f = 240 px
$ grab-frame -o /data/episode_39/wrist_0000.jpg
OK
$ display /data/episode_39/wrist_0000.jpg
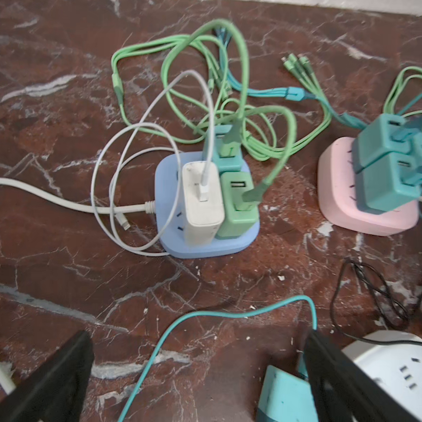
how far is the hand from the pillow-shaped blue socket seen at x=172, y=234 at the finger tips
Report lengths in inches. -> 4.9 in
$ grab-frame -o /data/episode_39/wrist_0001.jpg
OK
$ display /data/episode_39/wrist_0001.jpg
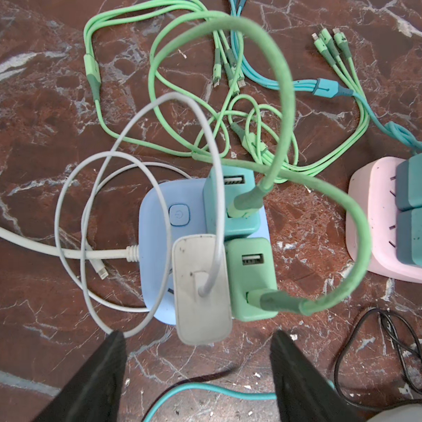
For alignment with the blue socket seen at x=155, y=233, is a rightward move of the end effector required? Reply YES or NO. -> NO
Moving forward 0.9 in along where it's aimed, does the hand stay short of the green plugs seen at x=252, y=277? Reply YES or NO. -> YES
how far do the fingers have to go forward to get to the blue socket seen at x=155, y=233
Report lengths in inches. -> 2.6 in
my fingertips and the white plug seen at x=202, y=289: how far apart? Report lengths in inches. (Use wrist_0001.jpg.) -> 0.9 in
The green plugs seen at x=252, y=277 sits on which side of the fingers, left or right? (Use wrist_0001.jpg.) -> right
